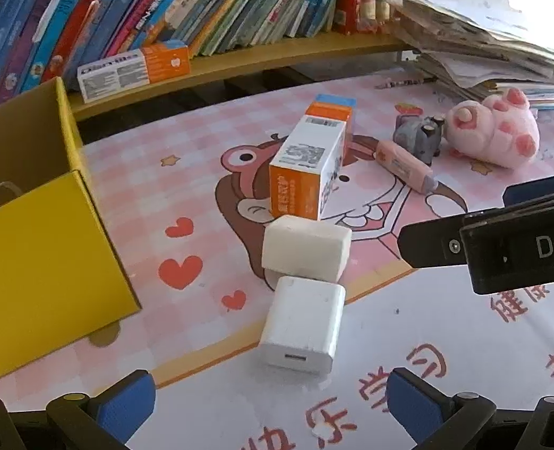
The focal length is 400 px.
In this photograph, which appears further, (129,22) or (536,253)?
(129,22)

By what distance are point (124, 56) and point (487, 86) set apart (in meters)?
0.485

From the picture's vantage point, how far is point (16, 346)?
21.3cm

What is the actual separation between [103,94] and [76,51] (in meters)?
0.083

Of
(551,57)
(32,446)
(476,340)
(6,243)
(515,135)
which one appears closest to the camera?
(32,446)

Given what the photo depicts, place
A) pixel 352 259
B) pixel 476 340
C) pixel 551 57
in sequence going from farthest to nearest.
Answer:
pixel 551 57, pixel 352 259, pixel 476 340

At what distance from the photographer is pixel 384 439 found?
0.191 meters

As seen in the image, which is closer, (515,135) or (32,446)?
(32,446)

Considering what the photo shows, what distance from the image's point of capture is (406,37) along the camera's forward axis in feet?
1.841

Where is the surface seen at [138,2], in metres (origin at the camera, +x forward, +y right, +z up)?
(0.450, -0.181, 0.304)

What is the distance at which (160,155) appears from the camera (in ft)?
1.358

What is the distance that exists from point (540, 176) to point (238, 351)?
0.381 meters

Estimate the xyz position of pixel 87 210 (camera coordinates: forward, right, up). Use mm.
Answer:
(196, -101, 10)

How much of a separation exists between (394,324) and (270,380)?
0.090 metres

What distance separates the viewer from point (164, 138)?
0.440m

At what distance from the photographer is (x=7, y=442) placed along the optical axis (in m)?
0.060

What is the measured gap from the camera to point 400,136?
14.77 inches

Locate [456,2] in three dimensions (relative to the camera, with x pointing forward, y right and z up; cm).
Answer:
(55.6, 30.5, 39.5)

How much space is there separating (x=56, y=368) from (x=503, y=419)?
0.853 ft

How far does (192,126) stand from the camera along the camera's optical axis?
1.499ft

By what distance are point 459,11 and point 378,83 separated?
0.181 metres

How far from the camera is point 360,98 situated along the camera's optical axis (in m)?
0.506

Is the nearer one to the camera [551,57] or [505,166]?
[505,166]
